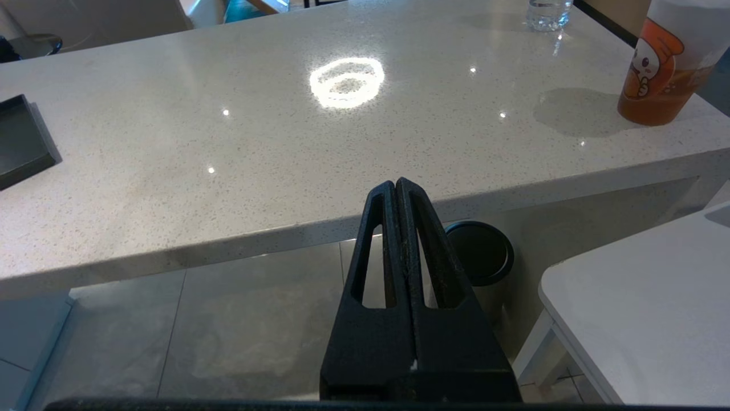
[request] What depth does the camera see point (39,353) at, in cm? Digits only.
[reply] 108
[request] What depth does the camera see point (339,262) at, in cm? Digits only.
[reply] 128
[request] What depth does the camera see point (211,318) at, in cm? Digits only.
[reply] 119
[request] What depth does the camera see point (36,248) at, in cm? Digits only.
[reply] 39
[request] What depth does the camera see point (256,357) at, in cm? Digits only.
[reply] 109
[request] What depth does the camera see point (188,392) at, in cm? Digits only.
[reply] 105
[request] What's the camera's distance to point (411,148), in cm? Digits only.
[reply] 43
